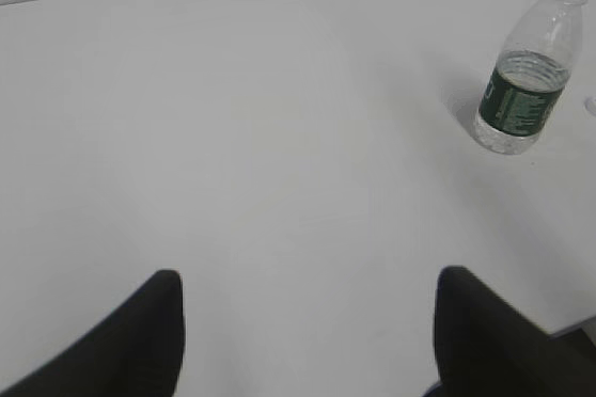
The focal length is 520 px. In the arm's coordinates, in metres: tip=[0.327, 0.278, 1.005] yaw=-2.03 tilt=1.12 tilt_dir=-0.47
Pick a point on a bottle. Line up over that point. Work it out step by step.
Bottle: pixel (542, 48)
Where the gripper would land: below the picture
Gap right in the picture ≈ 0.191 m
Gap up in the picture ≈ 0.295 m
Picture right, in the arm's axes = (cos(yaw), sin(yaw)) = (cos(-2.03), sin(-2.03)) = (-0.443, -0.896)
Picture up, in the arm's axes = (-sin(yaw), cos(yaw)) = (0.896, -0.443)
Move = gap right × picture right + gap up × picture up = 0.191 × (-0.443, -0.896) + 0.295 × (0.896, -0.443) = (0.180, -0.302) m
Goal = tip + move = (0.327, 0.278) + (0.180, -0.302) = (0.507, -0.024) m
Distance to move = √(0.180² + (-0.302)²) = 0.352 m
Already lined up (within 0.02 m)? 0.352 ≥ 0.02, so no
